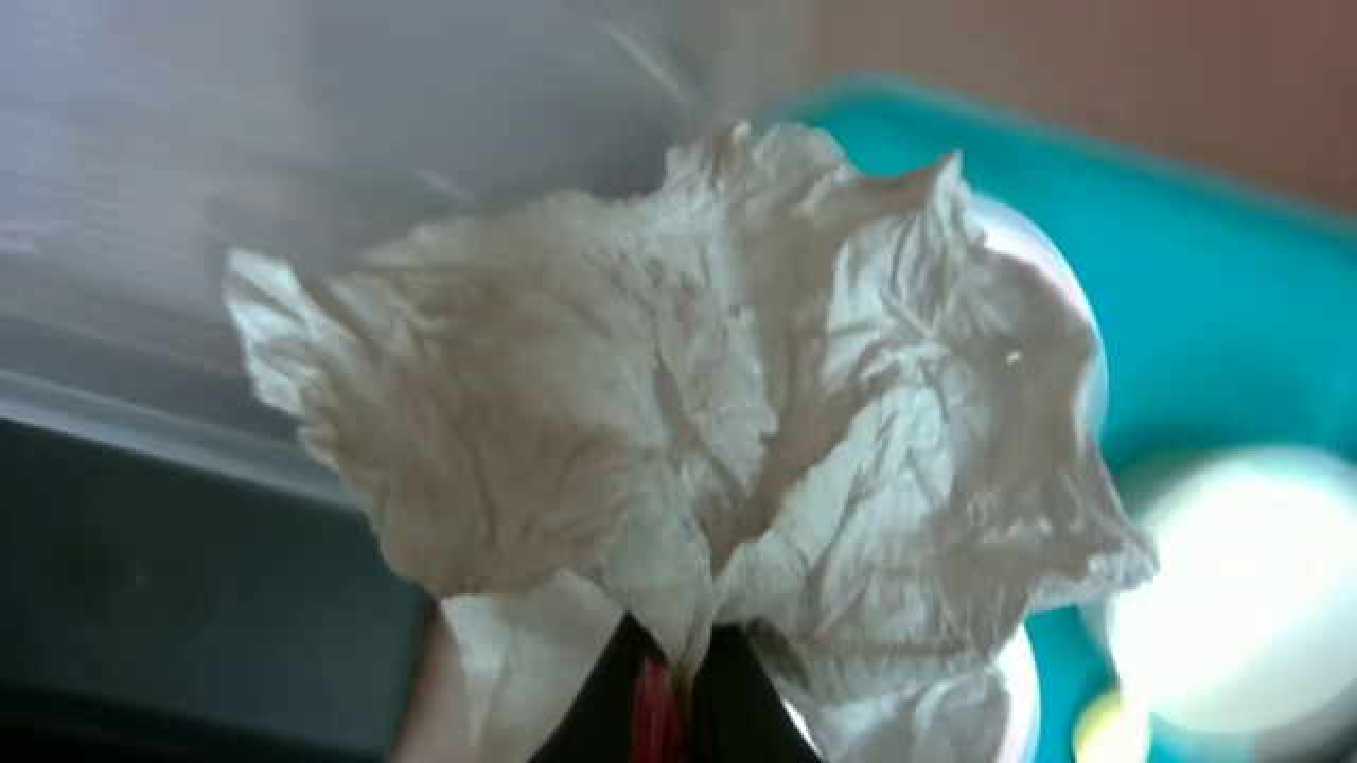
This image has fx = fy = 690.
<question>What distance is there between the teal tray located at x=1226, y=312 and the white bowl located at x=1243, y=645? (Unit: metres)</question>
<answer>~0.149m</answer>
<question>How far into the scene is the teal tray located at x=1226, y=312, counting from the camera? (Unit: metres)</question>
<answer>~0.298m</answer>
